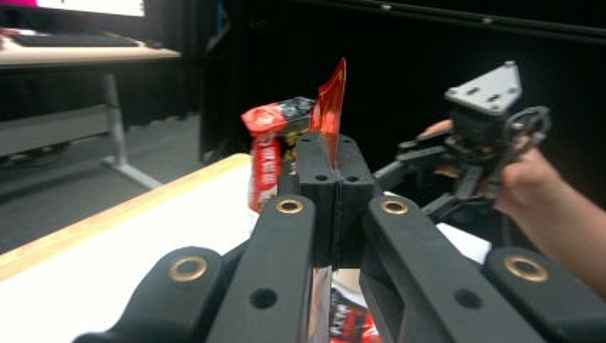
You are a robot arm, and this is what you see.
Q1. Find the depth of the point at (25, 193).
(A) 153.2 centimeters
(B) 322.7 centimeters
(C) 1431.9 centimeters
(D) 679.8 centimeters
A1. A

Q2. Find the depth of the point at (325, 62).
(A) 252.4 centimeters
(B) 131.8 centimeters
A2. B

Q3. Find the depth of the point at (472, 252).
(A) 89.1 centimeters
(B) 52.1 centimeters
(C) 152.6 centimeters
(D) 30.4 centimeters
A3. B

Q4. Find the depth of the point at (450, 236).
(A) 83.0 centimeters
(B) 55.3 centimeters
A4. B

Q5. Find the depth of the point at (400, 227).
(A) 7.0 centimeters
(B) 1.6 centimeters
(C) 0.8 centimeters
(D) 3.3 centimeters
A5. A

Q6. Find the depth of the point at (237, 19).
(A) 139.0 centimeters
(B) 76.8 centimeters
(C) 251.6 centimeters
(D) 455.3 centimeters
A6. A

